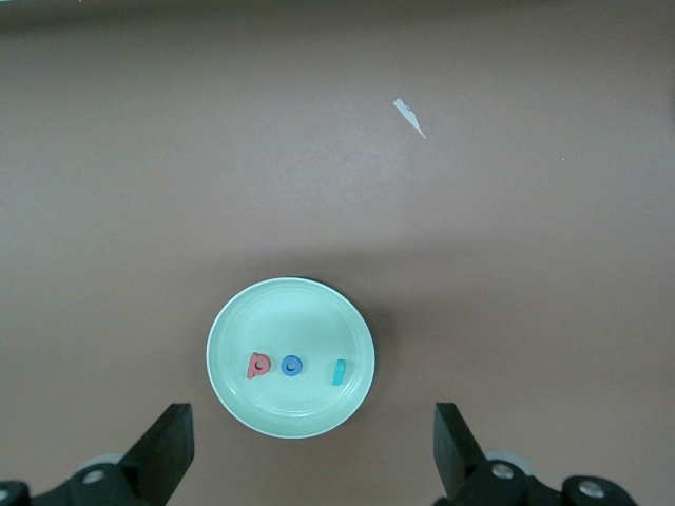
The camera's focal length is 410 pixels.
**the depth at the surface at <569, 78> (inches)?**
17.9 in

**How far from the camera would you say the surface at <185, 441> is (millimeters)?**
143 mm

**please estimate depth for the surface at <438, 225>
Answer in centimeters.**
48.0 cm

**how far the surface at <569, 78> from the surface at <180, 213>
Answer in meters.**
0.472 m

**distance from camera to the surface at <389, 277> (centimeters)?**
49.0 cm

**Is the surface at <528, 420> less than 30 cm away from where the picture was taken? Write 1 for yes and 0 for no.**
0

